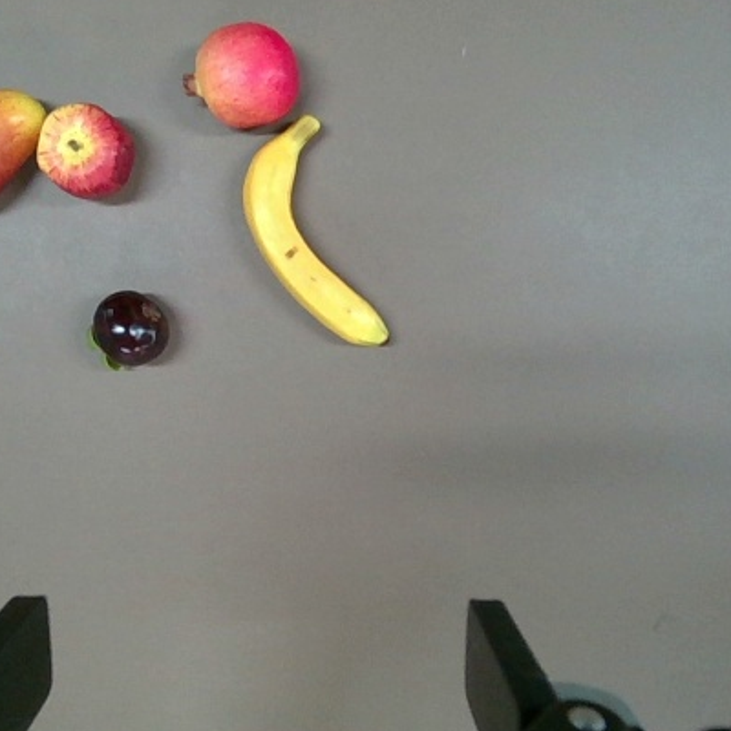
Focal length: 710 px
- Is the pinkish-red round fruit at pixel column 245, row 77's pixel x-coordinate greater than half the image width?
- no
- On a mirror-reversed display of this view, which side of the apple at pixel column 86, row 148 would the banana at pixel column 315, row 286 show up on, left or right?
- left
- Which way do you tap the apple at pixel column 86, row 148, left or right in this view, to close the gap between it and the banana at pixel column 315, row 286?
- right
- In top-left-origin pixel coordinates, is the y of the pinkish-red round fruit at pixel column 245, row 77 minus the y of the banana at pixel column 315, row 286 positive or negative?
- negative
